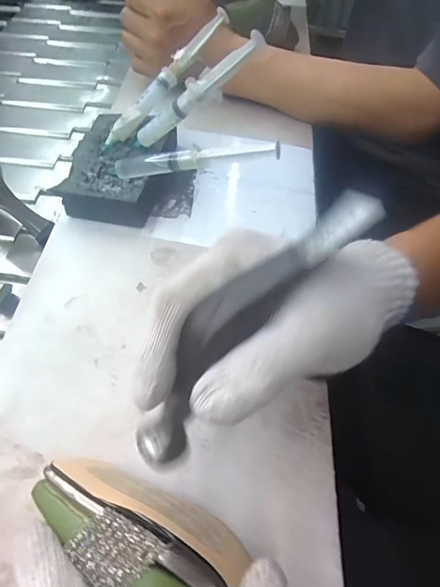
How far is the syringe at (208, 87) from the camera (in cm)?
32.3
